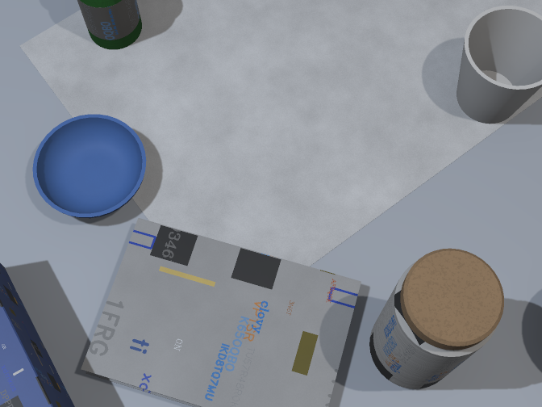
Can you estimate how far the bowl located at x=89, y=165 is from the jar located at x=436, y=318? about 316 millimetres
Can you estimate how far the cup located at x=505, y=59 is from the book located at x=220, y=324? about 315 millimetres
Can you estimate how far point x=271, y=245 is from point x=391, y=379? about 135 millimetres
